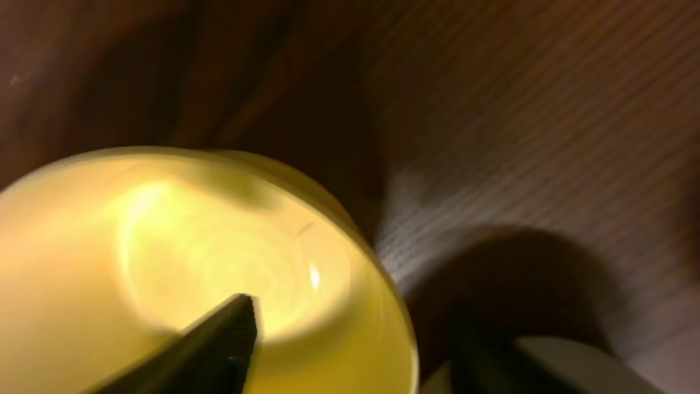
Q1. can u tell if the yellow bowl at (x=149, y=230) is left or right of gripper
A1. left

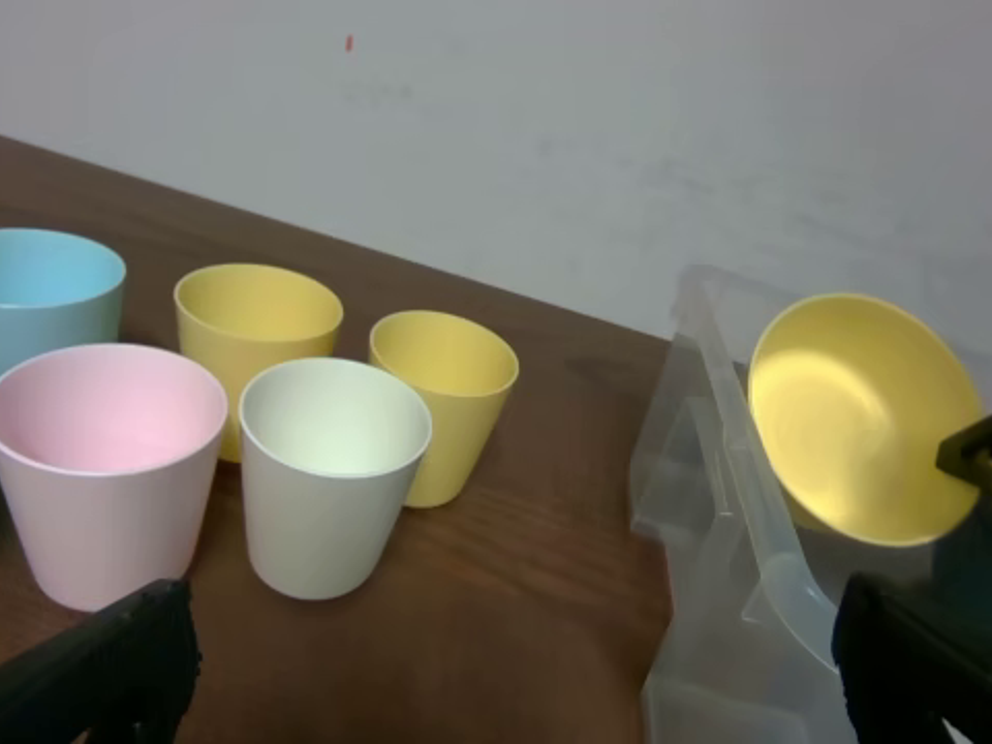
Q2. can u tell if the yellow bowl at (x=862, y=391) is left or right of gripper
A2. right

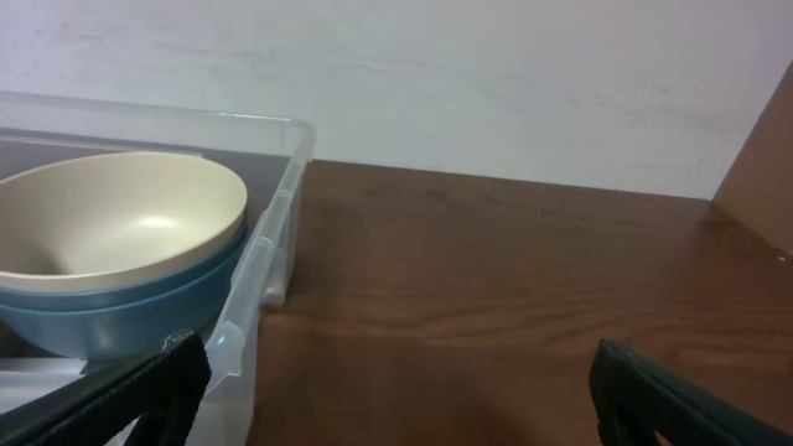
Q3. can u tell if the blue bowl at (x=105, y=297) is left or right of gripper
A3. left

